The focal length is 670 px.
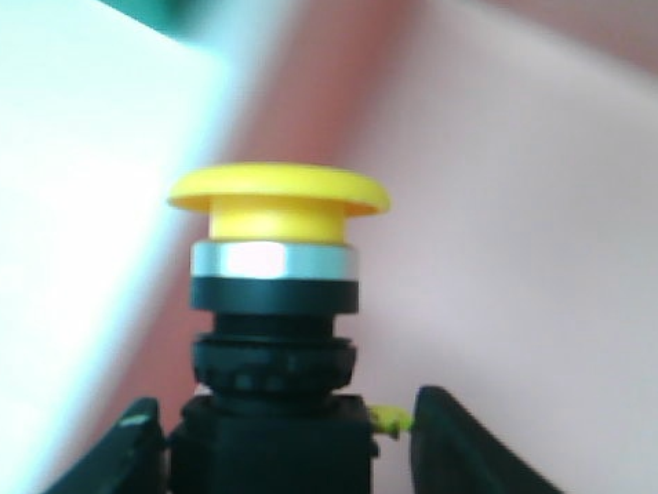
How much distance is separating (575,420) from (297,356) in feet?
0.56

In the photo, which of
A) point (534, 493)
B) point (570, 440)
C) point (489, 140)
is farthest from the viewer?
point (489, 140)

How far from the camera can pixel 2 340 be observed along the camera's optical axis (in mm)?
236

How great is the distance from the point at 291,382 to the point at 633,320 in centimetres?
18.4

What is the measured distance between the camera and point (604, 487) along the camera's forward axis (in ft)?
0.75

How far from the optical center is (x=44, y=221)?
24.8 cm

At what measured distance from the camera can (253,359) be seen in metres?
0.09

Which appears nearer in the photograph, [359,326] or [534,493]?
[534,493]

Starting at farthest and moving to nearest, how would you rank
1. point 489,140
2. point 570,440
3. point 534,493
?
point 489,140, point 570,440, point 534,493

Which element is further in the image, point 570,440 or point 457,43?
point 457,43

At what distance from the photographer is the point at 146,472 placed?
96mm

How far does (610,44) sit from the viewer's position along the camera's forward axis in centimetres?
24.4

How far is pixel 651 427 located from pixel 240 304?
0.19 m

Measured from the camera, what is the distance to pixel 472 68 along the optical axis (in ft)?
0.84

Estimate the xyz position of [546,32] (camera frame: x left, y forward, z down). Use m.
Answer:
(-0.079, 0.253, -0.078)

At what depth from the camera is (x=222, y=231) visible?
0.10m

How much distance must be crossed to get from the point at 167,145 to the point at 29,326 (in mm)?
84

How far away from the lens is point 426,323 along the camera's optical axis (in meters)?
0.24

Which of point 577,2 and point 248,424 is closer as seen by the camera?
point 248,424

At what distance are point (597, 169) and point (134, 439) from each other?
20.8 cm

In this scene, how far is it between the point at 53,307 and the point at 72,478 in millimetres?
171

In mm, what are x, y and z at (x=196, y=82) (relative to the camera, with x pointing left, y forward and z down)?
(52, 264, -65)

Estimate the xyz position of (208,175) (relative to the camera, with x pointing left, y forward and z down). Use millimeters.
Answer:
(18, 102, -11)
